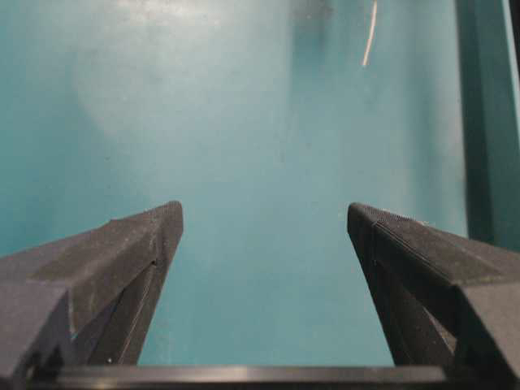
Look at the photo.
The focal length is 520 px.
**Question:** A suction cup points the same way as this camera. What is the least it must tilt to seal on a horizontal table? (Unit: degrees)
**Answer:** 26

